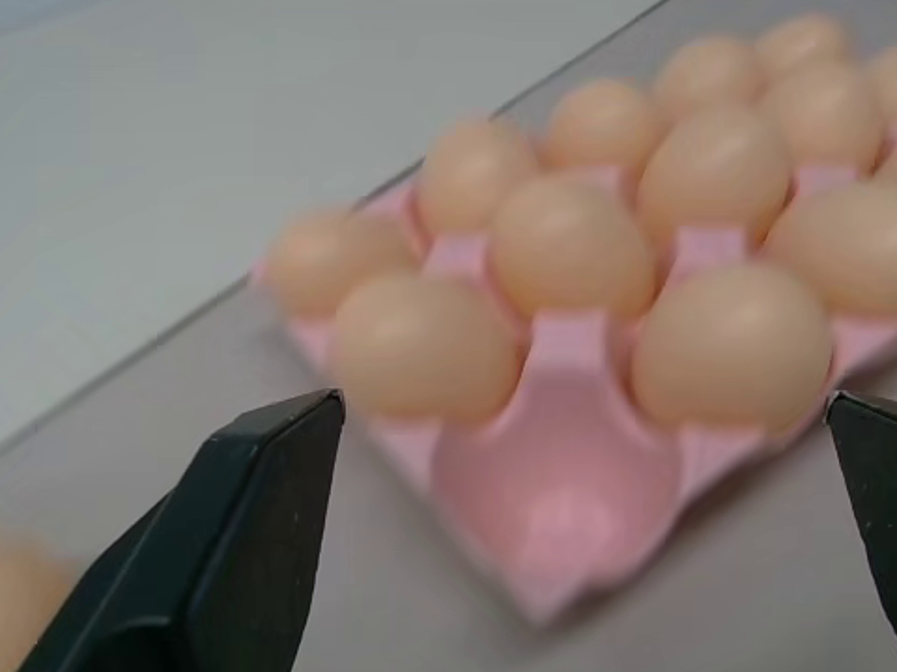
Width of the tan egg seen at (733, 348) please. Use mm. Answer: 40
how far away is the tan egg seen at (733, 348) from the camera in this shot
Use mm. Answer: 143
